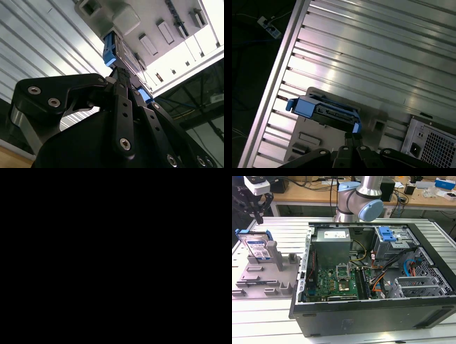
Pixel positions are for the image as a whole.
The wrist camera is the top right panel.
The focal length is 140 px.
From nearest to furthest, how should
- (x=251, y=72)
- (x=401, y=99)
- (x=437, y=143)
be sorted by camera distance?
1. (x=437, y=143)
2. (x=401, y=99)
3. (x=251, y=72)

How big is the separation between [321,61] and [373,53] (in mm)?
140

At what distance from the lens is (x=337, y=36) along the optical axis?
374 millimetres

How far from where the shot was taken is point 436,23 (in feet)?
1.20

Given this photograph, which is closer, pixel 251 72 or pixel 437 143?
pixel 437 143

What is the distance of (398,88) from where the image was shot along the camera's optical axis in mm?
362

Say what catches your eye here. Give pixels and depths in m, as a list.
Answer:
- blue caddy (328,112): 0.208 m

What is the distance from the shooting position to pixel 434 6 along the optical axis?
0.37 m

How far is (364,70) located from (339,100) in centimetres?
10.2

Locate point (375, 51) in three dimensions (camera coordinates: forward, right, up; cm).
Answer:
(37.1, 8.7, 9.2)

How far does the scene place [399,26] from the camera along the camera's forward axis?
0.37m

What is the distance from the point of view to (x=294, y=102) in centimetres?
20.8

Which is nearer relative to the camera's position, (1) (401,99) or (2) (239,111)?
(1) (401,99)

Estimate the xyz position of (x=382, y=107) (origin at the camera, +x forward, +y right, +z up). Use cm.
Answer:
(36.0, 10.2, -5.7)

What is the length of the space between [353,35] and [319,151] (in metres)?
0.32

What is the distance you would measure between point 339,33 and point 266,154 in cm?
37.5

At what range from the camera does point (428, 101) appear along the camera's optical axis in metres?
0.36

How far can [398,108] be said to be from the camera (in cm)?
35.9
